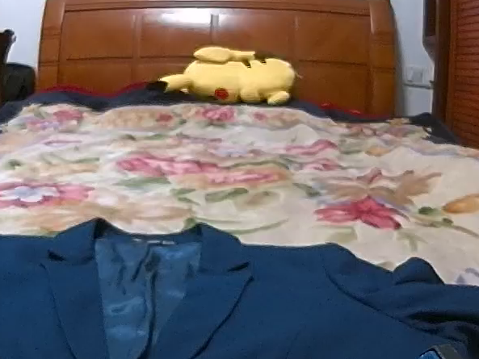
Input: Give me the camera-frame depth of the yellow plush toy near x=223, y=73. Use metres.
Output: 1.706 metres
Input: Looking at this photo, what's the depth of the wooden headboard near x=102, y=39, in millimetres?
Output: 1921 millimetres
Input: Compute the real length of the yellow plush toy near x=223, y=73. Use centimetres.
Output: 37.8 centimetres
